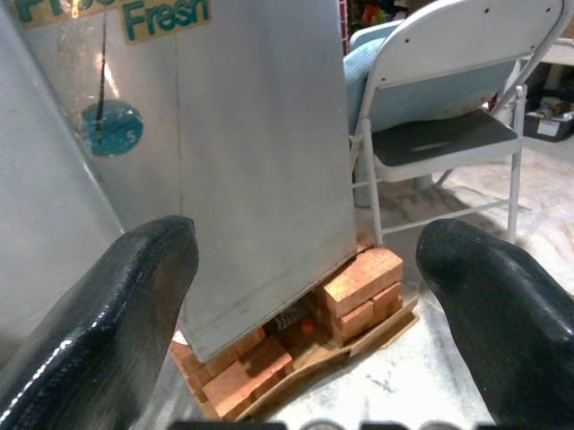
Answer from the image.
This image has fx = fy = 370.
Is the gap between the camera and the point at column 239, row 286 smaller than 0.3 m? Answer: no
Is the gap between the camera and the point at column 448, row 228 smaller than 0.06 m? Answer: no
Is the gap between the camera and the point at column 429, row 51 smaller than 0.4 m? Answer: no
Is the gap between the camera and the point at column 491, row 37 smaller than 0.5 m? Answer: no
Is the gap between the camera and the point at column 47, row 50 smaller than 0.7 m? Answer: yes
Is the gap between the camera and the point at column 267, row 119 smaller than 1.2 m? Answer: yes
